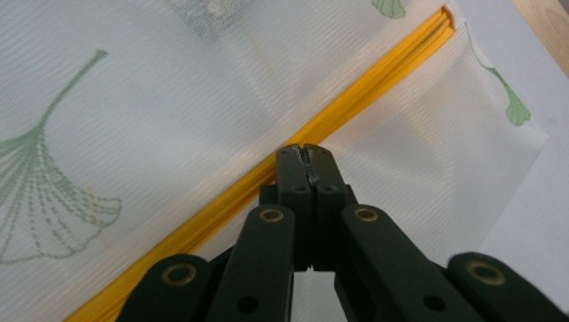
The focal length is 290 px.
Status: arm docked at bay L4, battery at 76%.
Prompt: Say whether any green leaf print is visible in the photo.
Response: Yes, there are green leaf prints on the pale translucent material.

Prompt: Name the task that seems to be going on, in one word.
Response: Zipping

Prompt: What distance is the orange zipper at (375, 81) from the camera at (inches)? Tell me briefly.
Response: Roughly 5.3 in.

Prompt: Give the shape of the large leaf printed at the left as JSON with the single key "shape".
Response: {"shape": "fan"}

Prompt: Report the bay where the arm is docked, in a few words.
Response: Bay L4

